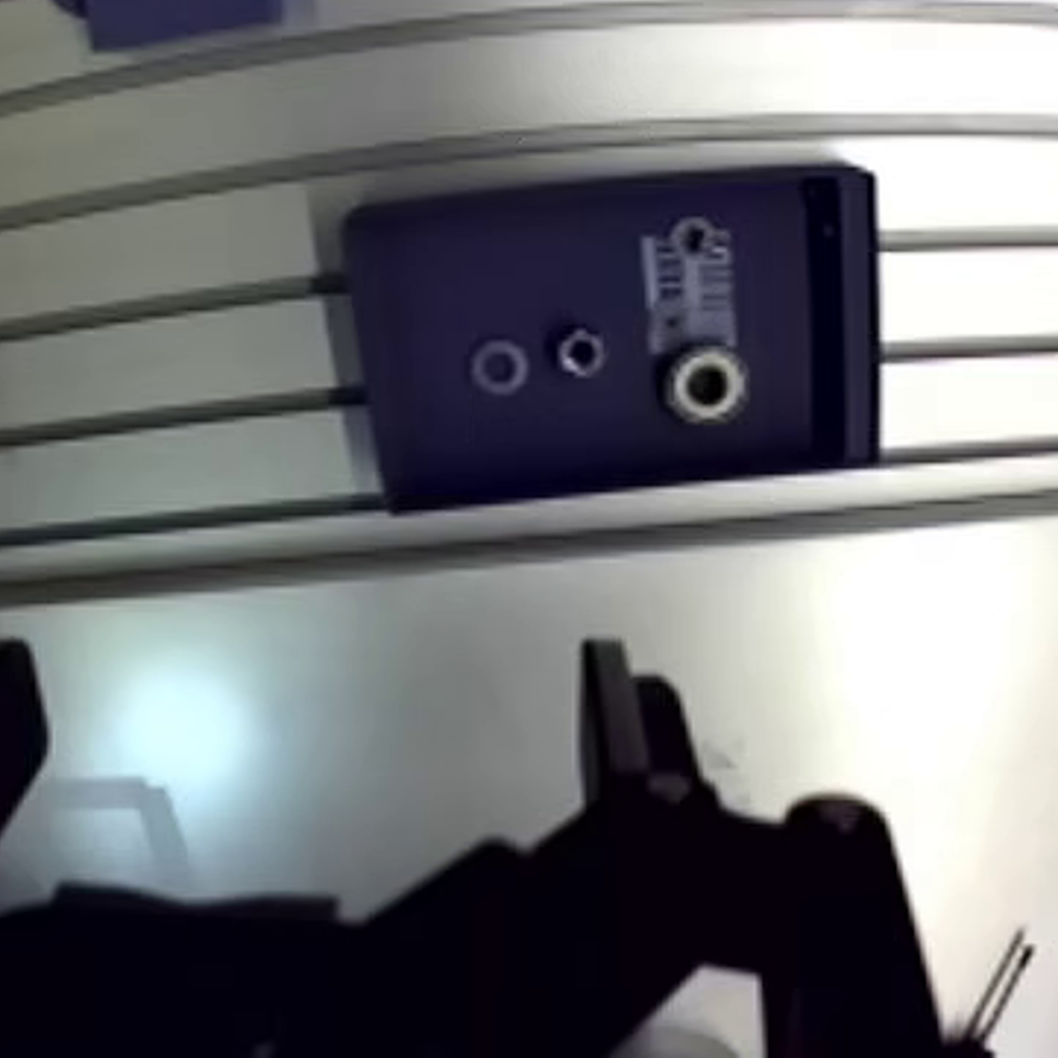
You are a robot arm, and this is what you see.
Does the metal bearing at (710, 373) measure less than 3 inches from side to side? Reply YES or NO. YES.
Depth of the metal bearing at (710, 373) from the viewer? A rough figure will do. Its depth is about 18 inches.
